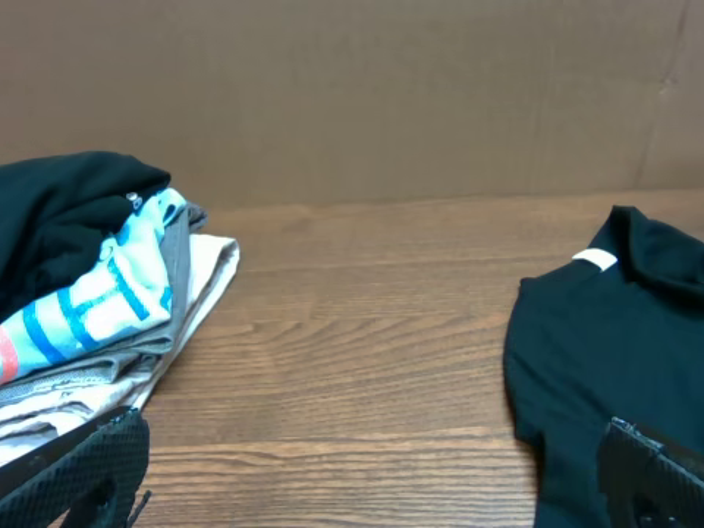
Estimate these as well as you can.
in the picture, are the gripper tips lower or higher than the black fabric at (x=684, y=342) lower
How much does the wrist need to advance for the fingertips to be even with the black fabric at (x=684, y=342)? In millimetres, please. approx. 227 millimetres
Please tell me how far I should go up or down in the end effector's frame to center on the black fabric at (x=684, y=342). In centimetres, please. 13.8 centimetres down
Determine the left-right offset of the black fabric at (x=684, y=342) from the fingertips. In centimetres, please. 23.3 centimetres to the right
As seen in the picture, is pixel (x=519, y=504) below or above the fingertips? below
